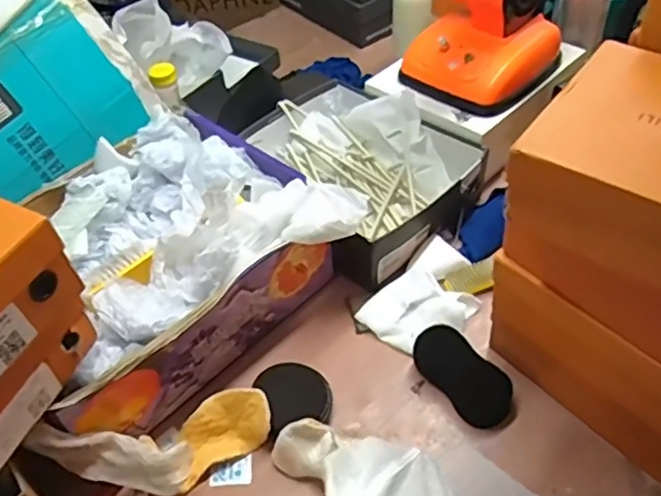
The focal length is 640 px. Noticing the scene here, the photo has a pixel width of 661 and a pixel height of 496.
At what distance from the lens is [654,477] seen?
662 millimetres

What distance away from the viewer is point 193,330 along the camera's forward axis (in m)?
0.69

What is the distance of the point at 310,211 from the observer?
749mm

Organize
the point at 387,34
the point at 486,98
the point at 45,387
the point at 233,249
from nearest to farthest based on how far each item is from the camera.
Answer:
the point at 45,387 < the point at 233,249 < the point at 486,98 < the point at 387,34

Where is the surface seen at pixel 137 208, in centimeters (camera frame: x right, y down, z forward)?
(-26.3, -5.4, 87.3)

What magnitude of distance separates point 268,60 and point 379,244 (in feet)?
1.98

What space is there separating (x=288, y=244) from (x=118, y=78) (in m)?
0.34

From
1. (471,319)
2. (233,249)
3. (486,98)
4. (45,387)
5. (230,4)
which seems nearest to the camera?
(45,387)

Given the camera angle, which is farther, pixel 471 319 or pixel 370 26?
pixel 370 26

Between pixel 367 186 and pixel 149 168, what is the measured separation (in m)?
0.32

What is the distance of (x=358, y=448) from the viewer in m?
0.34

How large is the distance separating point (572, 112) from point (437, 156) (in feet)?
1.47

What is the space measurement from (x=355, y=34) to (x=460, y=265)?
64.5 cm

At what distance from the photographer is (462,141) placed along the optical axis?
92.6 cm

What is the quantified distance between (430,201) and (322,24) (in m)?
0.60

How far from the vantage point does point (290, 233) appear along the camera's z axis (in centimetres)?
74.8

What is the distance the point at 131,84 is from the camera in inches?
34.35

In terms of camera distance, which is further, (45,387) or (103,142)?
(103,142)

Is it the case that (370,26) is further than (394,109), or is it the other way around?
(370,26)

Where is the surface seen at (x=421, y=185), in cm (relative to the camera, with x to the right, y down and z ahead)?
(13.4, -9.3, 95.2)

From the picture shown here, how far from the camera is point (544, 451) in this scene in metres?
0.69

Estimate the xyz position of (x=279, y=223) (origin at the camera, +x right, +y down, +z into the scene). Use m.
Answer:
(-0.061, -0.030, 0.767)

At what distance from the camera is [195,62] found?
1.12 m
